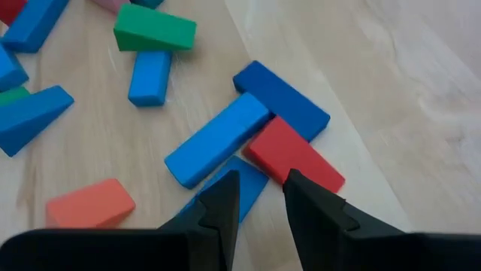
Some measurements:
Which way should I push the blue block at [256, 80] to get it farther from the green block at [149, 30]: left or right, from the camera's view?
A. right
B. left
A. right

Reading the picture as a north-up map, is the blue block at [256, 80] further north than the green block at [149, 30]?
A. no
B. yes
A. no

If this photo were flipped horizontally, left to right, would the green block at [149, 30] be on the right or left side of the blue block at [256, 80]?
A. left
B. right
B. right

